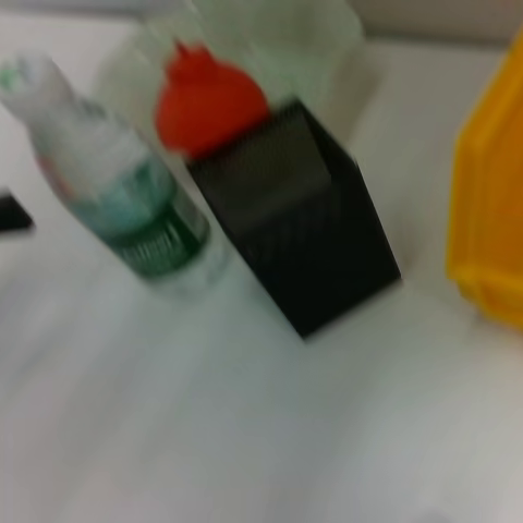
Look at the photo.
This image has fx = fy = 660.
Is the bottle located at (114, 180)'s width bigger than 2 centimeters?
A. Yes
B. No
A

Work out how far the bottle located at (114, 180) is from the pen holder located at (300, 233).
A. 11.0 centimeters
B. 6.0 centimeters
A

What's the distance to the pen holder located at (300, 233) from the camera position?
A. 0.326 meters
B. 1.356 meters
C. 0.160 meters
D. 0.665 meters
A

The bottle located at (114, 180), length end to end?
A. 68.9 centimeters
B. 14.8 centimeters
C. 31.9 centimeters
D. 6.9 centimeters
B

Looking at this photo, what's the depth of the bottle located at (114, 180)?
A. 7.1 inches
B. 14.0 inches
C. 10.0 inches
B

